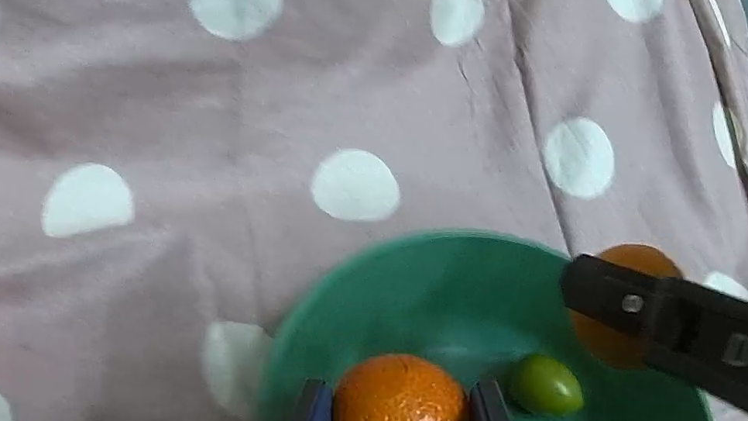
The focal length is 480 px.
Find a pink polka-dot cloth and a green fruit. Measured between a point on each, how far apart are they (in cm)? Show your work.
Pink polka-dot cloth: pixel (114, 74), depth ≈ 24.9 cm
Green fruit: pixel (544, 385), depth ≈ 24.7 cm
Offset across the image ≈ 32.8 cm
Depth offset = 24.9 - 24.7 = 0.2 cm
Total distance = √(offset across the image² + depth offset²) = √(32.8² + 0.2²) = 32.8 cm
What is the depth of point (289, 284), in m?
0.291
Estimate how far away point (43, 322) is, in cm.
22.9
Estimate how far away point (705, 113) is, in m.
0.383
